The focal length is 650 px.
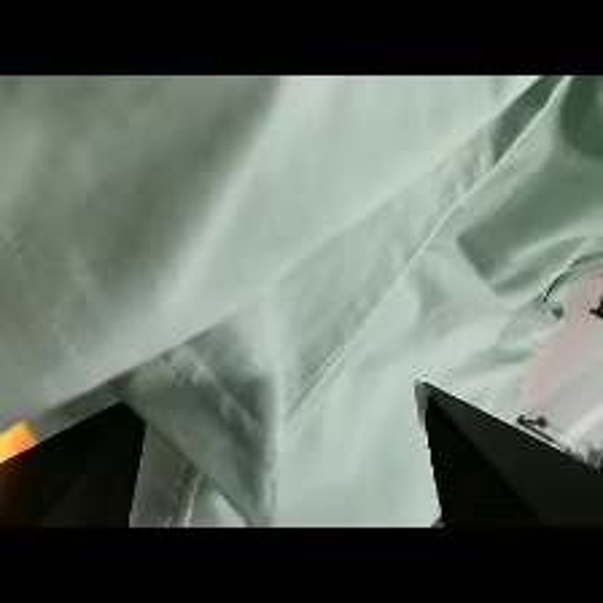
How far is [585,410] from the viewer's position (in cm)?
73.2

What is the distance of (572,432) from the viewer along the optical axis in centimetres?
71.1

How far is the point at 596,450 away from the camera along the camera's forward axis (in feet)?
2.899
